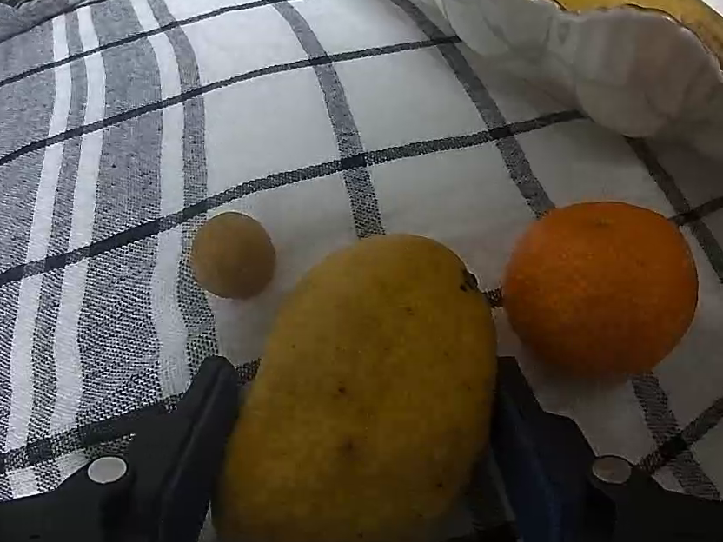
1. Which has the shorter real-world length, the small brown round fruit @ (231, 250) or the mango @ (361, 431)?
the small brown round fruit
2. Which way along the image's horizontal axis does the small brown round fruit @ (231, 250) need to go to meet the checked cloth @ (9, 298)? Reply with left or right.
left
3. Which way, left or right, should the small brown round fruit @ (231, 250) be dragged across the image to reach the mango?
right
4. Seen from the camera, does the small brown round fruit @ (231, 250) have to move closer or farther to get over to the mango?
closer
